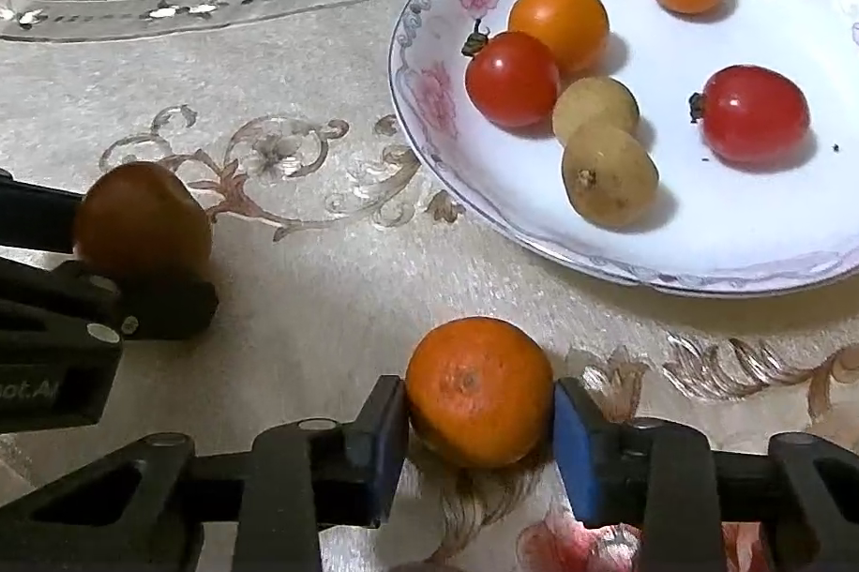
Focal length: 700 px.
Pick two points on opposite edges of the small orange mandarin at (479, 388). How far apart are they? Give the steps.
Real size ≈ 3.1 cm
Opposite edges: (479, 316), (479, 470)
Size in pixels = 470 - 316 = 154 px
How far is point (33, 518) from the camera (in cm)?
6.1
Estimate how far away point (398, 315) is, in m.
0.19
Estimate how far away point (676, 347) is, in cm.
17.9
